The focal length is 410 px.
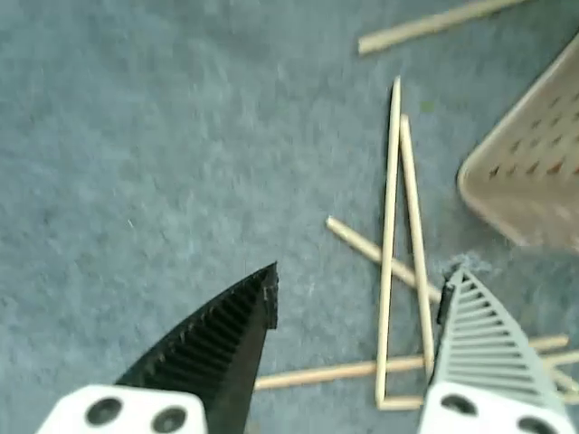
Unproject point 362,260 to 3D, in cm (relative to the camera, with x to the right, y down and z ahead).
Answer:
(4.3, 2.6, 24.1)

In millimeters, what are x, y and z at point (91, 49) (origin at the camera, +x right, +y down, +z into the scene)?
(-110, -92, 227)

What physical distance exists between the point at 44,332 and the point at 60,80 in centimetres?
14.5

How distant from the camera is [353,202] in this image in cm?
23.9

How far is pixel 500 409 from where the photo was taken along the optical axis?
0.233 feet

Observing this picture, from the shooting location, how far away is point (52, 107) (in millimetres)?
229

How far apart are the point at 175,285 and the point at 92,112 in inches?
4.23

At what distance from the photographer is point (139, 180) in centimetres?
23.2

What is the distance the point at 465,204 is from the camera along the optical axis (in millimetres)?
241

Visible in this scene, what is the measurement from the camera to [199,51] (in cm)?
22.9

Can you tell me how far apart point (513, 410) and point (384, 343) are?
0.582ft

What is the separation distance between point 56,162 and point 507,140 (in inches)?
10.01

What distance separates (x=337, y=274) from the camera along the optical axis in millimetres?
240

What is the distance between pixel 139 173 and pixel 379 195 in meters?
0.14

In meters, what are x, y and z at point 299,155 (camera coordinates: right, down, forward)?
(0.006, -0.035, 0.235)

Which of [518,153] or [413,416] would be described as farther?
[413,416]

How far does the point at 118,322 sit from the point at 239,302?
157mm

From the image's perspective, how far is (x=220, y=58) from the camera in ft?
0.75

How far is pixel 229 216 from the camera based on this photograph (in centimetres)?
23.5
